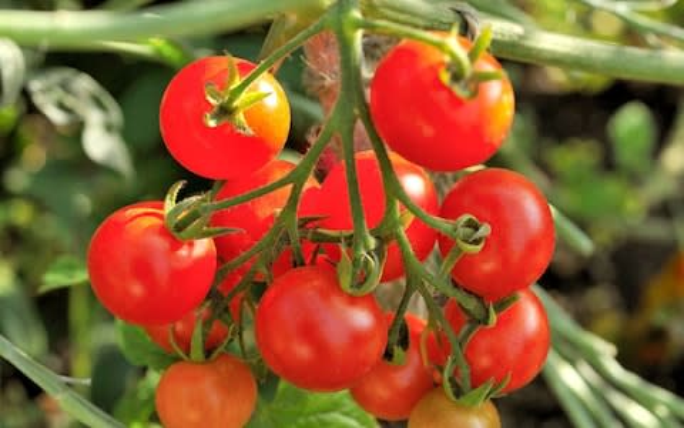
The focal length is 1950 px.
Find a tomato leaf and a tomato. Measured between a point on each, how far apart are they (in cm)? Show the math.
Tomato leaf: pixel (633, 137), depth ≈ 83.2 cm
Tomato: pixel (438, 109), depth ≈ 38.1 cm
Gap across the image ≈ 10.6 cm
Depth gap = 83.2 − 38.1 = 45.1 cm
Total distance = √(gap across the image² + depth gap²) = √(10.6² + 45.1²) = 46.3 cm
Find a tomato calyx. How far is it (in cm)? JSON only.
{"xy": [231, 102], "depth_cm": 40.1}
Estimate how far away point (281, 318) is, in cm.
40.6
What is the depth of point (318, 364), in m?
0.41
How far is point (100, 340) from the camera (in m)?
0.70
